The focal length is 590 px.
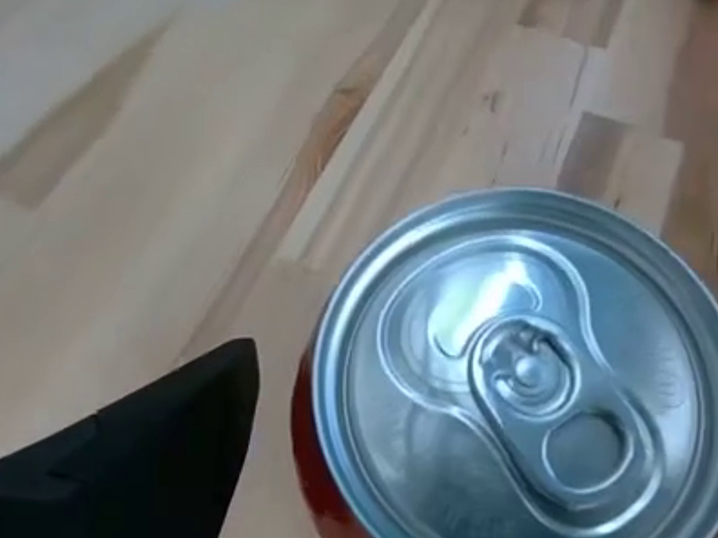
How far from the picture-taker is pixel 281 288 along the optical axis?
0.22m

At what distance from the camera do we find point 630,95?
24.6cm

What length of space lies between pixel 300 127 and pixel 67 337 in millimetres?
118

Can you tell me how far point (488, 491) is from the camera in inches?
2.97

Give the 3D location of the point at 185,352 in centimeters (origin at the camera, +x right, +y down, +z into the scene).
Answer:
(-5.9, 2.9, 20.9)

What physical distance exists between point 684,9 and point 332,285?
0.22 meters

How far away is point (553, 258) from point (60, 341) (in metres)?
0.19

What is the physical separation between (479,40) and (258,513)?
0.711 feet

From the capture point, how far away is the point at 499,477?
76 mm

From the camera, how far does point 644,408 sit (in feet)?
0.26

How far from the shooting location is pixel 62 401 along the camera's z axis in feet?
0.67

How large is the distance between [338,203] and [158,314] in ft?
0.25

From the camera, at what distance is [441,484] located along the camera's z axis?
7.6 centimetres

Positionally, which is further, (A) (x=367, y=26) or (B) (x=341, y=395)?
(A) (x=367, y=26)

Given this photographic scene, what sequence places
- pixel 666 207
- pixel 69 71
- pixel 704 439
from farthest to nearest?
1. pixel 69 71
2. pixel 666 207
3. pixel 704 439

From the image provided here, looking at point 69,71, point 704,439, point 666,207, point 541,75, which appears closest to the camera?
point 704,439

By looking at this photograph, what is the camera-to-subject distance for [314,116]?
253 mm

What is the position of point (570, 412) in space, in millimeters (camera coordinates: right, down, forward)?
(29, 20, 78)

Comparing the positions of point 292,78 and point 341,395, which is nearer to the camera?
point 341,395

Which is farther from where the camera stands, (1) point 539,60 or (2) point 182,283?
(1) point 539,60

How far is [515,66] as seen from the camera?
0.26m

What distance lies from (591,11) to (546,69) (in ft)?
0.15

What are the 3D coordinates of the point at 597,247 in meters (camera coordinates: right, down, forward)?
(0.037, -0.003, 0.087)
